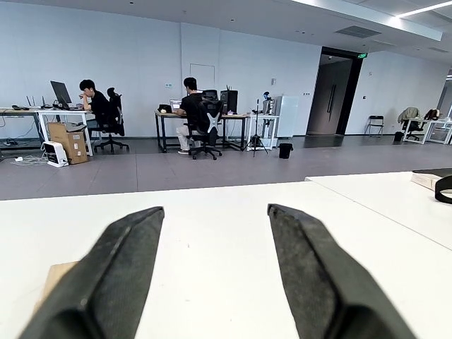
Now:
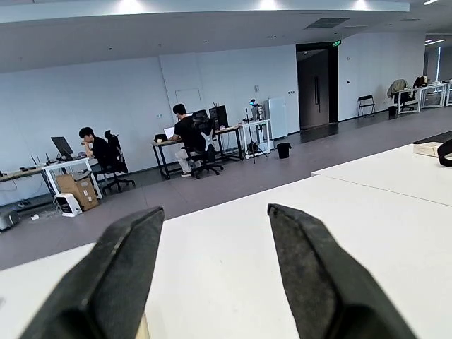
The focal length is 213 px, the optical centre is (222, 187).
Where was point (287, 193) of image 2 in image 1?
[278, 191]
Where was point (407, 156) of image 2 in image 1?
[404, 182]
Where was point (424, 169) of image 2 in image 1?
[417, 199]
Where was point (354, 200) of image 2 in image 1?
[341, 213]
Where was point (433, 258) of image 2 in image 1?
[408, 290]
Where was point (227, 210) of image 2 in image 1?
[212, 194]
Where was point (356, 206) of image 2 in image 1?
[342, 220]
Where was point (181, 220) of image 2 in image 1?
[161, 194]
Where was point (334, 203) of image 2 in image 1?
[320, 212]
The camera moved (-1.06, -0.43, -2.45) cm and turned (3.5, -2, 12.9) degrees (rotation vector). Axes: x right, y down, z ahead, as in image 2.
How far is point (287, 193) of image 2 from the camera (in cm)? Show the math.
In image 1: (278, 191)
Lens distortion: small
Without the rotation = (278, 191) rotated by (-3.5, 2, -12.9) degrees = (287, 190)
Disparity in y = 190 − 193 = -3 px, too small to triangulate
Depth by eye ≈ 49.8 cm
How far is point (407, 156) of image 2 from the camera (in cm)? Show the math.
In image 1: (404, 182)
Lens distortion: small
Without the rotation = (404, 182) rotated by (-3.5, 2, -12.9) degrees = (412, 153)
Disparity in x = 412 − 407 = 5 px, too small to triangulate
Depth by eye ≈ 58.2 cm
